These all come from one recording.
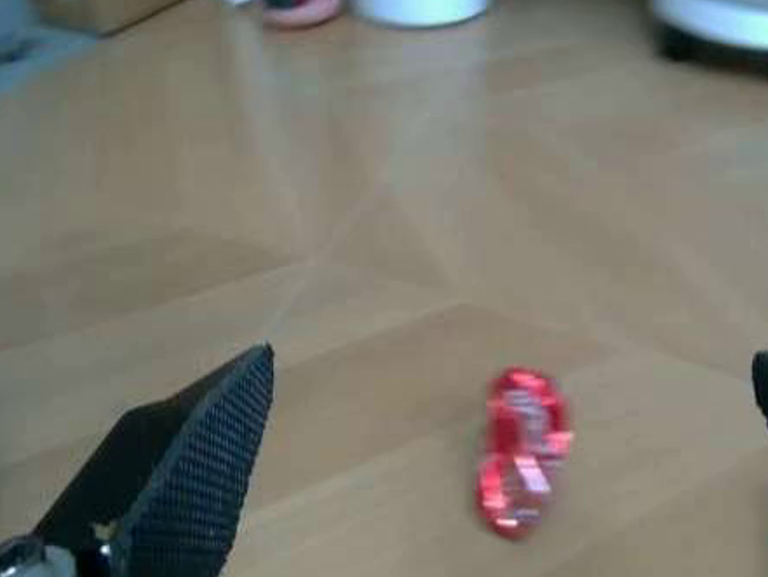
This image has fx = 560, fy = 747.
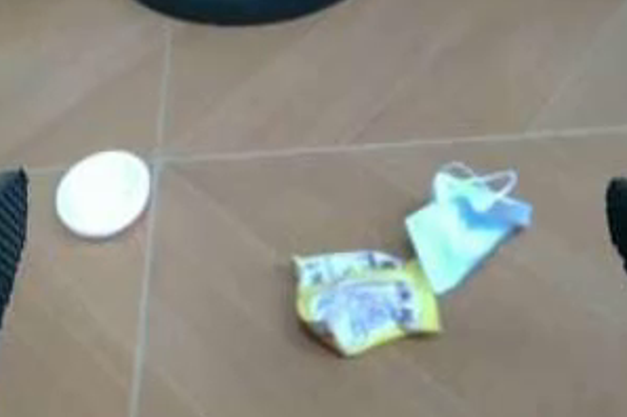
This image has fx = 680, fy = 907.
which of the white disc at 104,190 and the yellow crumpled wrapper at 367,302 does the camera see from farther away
The white disc is the farther one.

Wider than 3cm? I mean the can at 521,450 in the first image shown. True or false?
True

